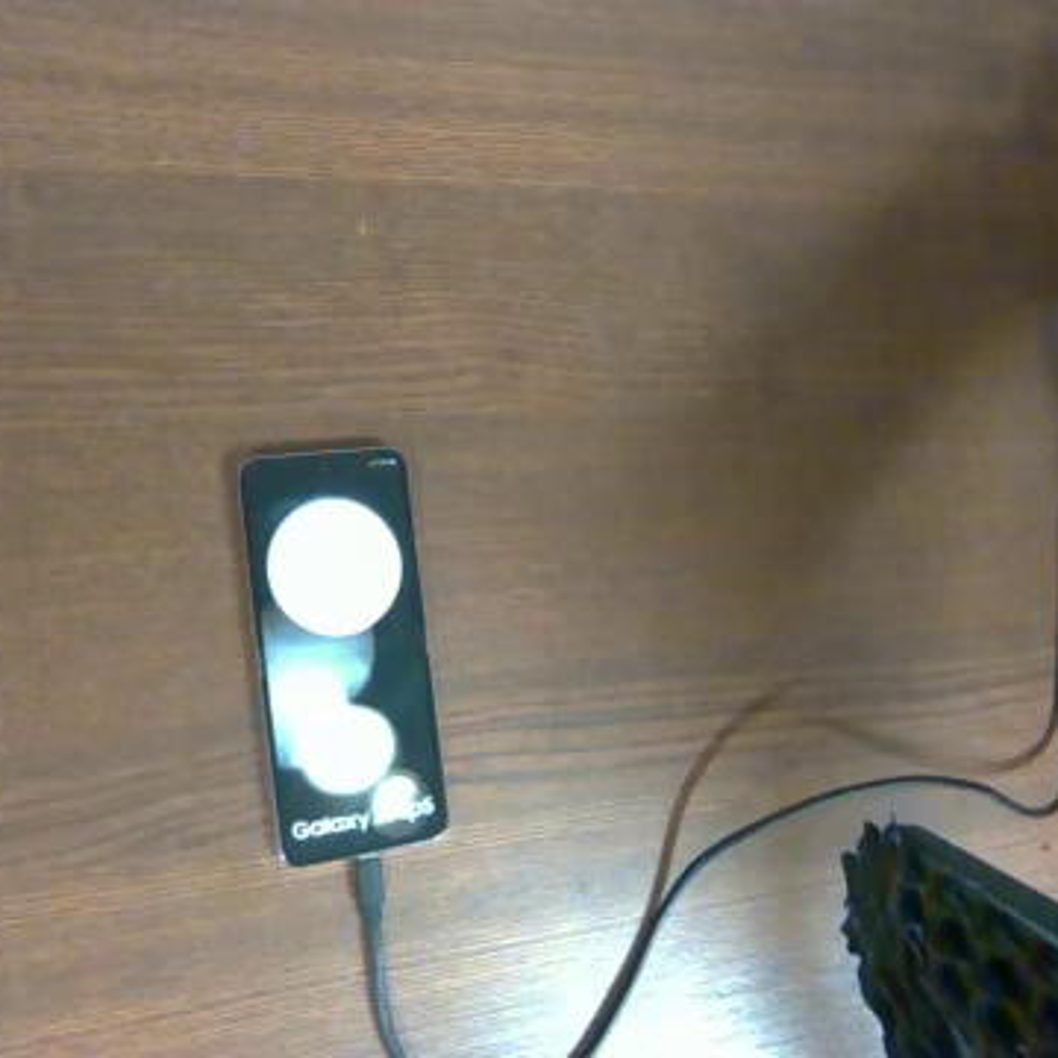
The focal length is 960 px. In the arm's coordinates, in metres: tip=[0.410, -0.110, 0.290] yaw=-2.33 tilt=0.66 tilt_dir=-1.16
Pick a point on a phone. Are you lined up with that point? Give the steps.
Phone: at (345, 674)
Where the gripper would land, going straight down: (200, 717)
Offset right in the picture ≈ 0.058 m
Offset up in the picture ≈ 0.018 m
Picture right, in the arm's axes = (cos(yaw), sin(yaw)) = (cos(-2.33), sin(-2.33)) = (-0.688, -0.725)
Picture up, in the arm's axes = (-sin(yaw), cos(yaw)) = (0.725, -0.688)
Move = offset right · picture right + offset up · picture up = 0.058 · (-0.688, -0.725) + 0.018 · (0.725, -0.688) = (-0.027, -0.054) m
Goal = tip + move = (0.410, -0.110) + (-0.027, -0.054) = (0.383, -0.164) m
Distance to move = √((-0.027)² + (-0.054)²) = 0.060 m
Lined up (within 0.02 m)? 0.060 ≥ 0.02, so no
